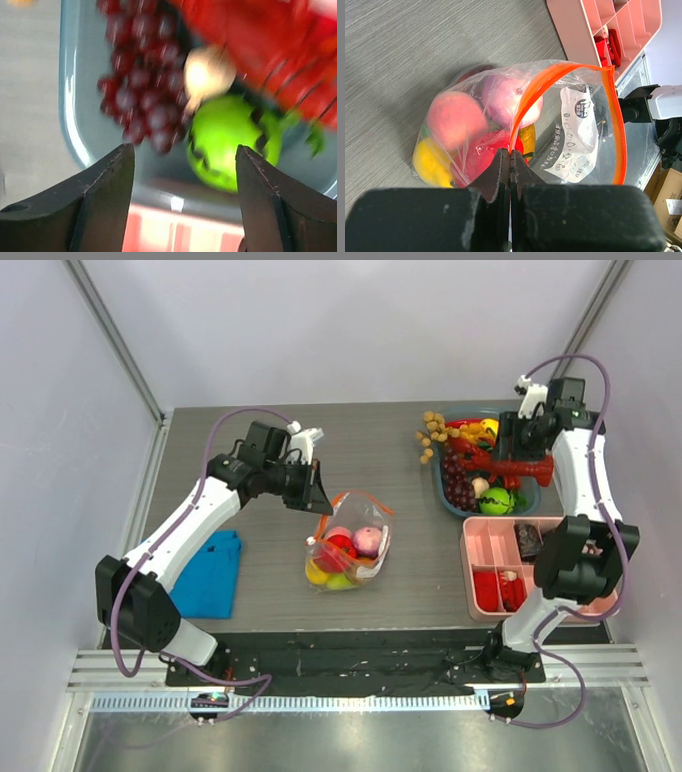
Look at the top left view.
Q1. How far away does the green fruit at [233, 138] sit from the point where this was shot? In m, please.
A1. 0.247

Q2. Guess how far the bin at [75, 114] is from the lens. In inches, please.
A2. 11.0

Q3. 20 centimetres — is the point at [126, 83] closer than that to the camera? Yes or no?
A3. No

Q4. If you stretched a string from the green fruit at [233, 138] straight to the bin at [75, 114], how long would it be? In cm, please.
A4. 13.6

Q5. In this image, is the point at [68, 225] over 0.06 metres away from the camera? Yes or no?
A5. Yes

